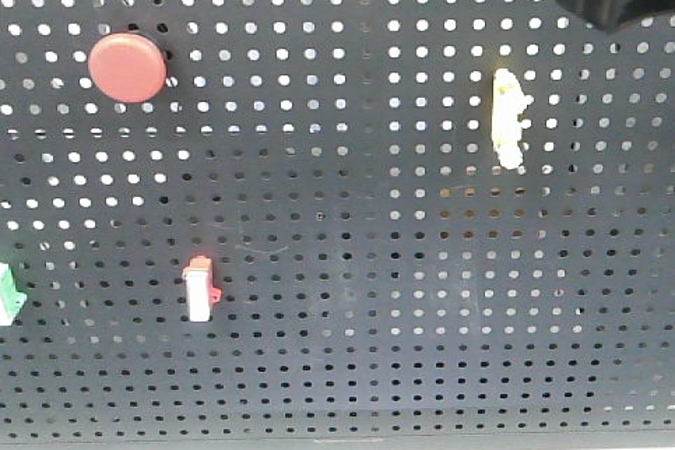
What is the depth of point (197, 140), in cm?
40.8
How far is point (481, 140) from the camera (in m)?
0.416
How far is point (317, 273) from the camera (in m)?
0.456
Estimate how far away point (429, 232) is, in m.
0.445
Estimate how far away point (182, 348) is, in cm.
48.2
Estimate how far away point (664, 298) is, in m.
0.473
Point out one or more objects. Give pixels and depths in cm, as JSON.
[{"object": "large red push button", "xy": [127, 67], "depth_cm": 36.4}, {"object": "black perforated pegboard panel", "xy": [277, 127], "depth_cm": 40.8}]
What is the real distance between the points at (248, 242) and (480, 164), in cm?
15.7
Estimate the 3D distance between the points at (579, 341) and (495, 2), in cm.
25.5
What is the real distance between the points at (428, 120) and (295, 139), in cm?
8.0
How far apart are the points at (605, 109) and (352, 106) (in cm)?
15.1
